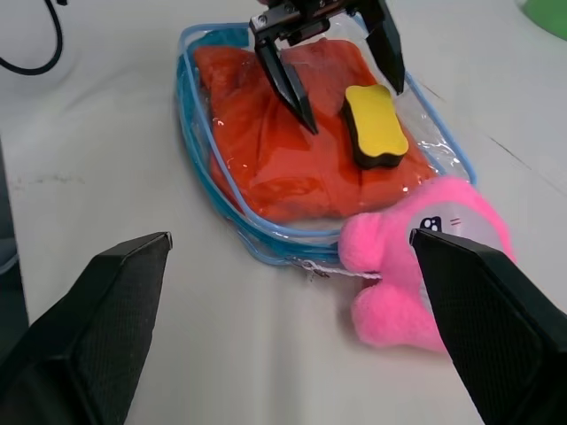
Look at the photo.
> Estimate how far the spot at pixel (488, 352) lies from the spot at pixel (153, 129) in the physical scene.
285 mm
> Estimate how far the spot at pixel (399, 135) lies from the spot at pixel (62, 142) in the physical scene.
264 mm
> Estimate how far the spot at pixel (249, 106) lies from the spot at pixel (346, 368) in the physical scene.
193 mm
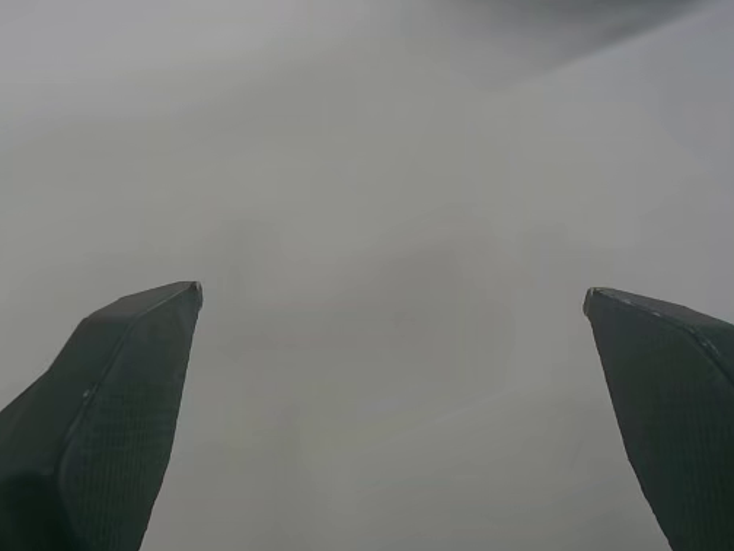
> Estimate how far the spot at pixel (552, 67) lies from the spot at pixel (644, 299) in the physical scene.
87 mm
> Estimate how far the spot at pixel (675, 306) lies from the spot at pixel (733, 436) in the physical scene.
23 mm
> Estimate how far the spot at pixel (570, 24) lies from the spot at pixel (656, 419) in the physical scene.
117 mm
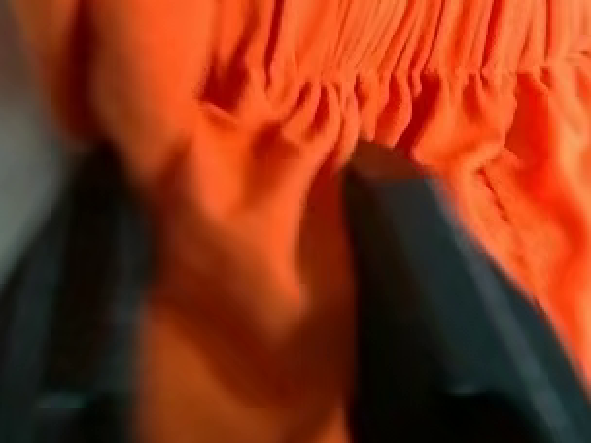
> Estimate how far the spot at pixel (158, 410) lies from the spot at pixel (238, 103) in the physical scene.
34 mm
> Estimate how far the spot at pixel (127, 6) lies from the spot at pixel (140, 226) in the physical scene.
21 mm
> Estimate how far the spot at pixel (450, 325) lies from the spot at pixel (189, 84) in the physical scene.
34 mm
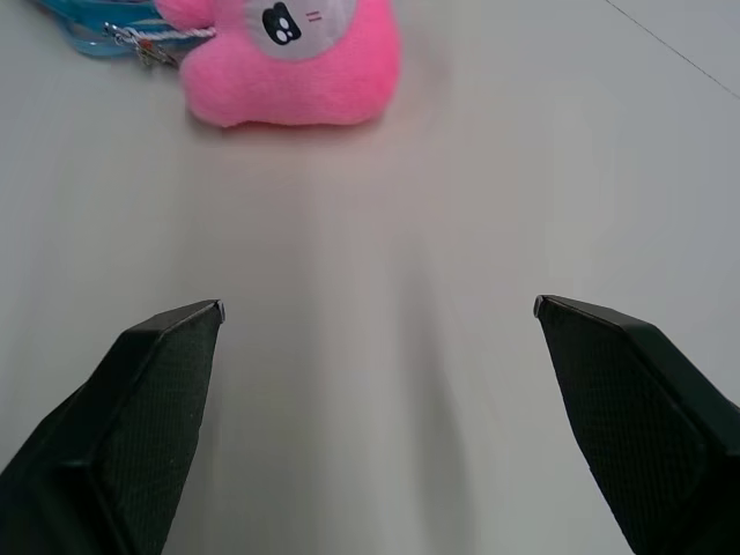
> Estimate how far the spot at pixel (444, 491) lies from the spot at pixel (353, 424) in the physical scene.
35 mm
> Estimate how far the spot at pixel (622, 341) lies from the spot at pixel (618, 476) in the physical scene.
22 mm
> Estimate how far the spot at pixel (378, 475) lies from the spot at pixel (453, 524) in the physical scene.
26 mm
